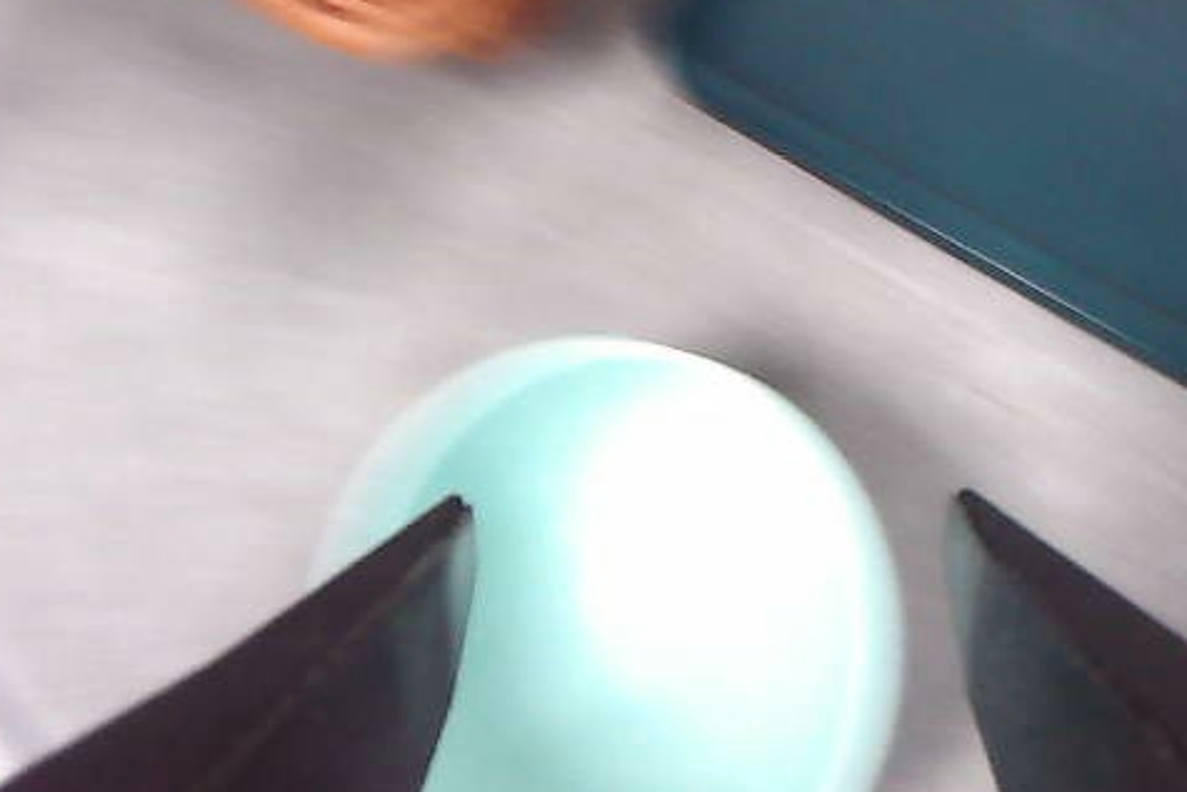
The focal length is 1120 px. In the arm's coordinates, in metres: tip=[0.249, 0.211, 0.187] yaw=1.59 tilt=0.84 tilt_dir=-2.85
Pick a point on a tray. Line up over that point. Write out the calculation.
Tray: pixel (1118, 13)
Where the gripper would land: (900, 664)
Error right in the image ≈ 0.070 m
Error up in the image ≈ 0.165 m
Image right, in the arm's axes = (cos(yaw), sin(yaw)) = (cos(1.59), sin(1.59)) = (-0.019, 1.000)
Image up, in the arm's axes = (-sin(yaw), cos(yaw)) = (-1.000, -0.019)
Move = error right × image right + error up × image up = 0.070 × (-0.019, 1.000) + 0.165 × (-1.000, -0.019) = (-0.166, 0.067) m
New position = tip + move = (0.249, 0.211) + (-0.166, 0.067) = (0.083, 0.278) m
Distance to move = √((-0.166)² + 0.067²) = 0.179 m
Lined up already (within 0.02 m)? 0.179 ≥ 0.02, so no
